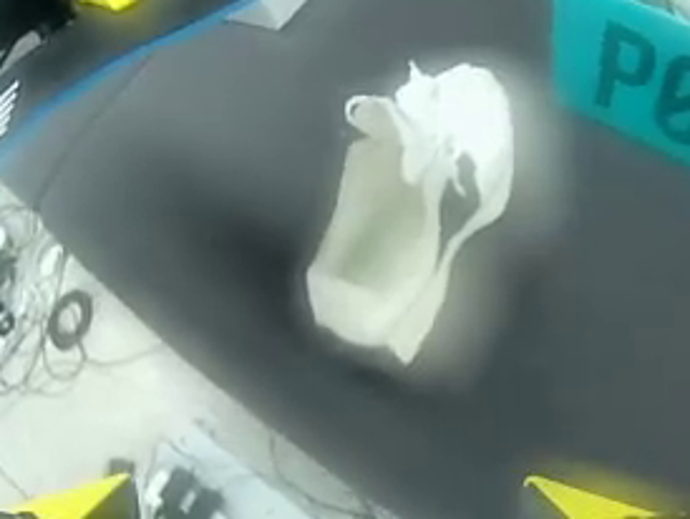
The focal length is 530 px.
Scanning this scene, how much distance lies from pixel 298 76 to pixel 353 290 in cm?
34.2

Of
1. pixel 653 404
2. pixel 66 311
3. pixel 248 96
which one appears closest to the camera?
pixel 653 404

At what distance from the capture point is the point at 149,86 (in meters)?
0.68

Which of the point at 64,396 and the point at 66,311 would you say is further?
the point at 66,311

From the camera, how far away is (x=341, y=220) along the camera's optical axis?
1.276 ft

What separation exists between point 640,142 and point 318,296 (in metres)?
0.34

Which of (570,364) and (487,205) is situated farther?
(487,205)

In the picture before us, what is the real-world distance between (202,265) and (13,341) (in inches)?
58.85

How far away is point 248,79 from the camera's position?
0.63 metres

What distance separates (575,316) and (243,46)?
0.53 metres

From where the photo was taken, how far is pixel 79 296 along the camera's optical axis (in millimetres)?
1580

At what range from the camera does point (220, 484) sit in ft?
3.52

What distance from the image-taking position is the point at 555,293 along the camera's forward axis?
1.361 feet

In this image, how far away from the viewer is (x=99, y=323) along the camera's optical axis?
1505 millimetres

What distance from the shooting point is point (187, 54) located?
2.266 ft

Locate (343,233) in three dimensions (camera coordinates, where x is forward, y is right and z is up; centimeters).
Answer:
(38.2, -0.1, 1.9)

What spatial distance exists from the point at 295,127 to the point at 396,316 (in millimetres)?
272

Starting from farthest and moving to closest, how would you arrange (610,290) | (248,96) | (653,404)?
(248,96), (610,290), (653,404)

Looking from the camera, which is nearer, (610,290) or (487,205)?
(610,290)

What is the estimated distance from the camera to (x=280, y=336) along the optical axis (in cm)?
46.9

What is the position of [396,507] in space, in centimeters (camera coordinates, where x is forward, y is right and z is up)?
(38.1, 4.1, -19.2)

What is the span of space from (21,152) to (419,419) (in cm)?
73.2

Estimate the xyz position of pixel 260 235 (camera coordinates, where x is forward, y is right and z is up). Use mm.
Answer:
(521, -83, 24)
